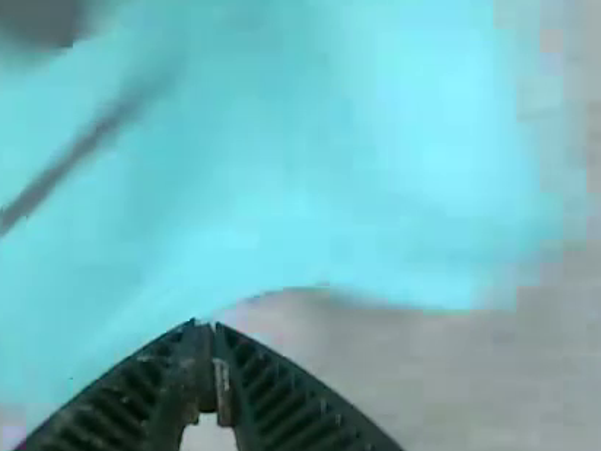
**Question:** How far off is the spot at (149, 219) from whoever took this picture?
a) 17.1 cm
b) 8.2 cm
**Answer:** a

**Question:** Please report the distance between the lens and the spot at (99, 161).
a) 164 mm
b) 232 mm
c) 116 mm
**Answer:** a

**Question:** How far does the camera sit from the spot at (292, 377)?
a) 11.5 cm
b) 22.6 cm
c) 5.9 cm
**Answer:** a

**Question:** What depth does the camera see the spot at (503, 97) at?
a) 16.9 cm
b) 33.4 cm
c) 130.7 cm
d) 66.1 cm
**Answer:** a

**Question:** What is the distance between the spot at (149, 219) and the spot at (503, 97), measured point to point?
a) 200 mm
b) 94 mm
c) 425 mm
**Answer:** b

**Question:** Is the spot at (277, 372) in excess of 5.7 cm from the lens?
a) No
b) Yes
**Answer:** b

